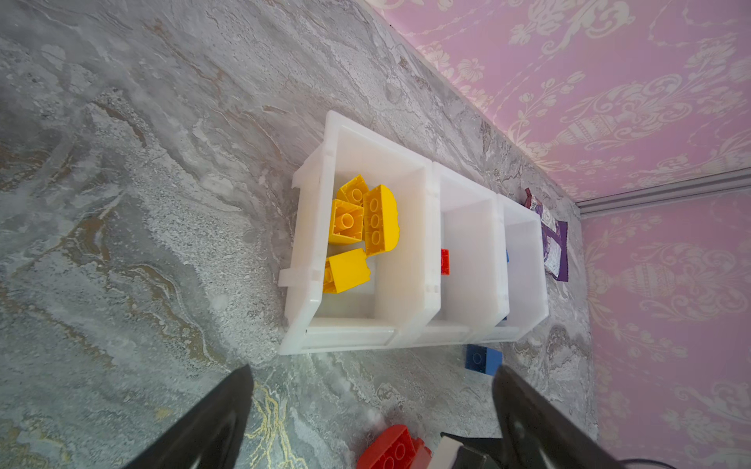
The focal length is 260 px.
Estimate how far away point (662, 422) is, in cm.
57.1
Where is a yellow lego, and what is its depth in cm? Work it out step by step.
Position in the image: (348, 272)
Opposite edges: (338, 254), (349, 288)
Apparent size = sqrt((349 - 338)^2 + (288 - 254)^2) = 36 px
Real size ≈ 3.2 cm
Depth = focal length * real size / apparent size = 260 * 3.2 / 36 = 23.1 cm
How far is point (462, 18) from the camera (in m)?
0.40
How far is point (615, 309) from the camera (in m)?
0.68
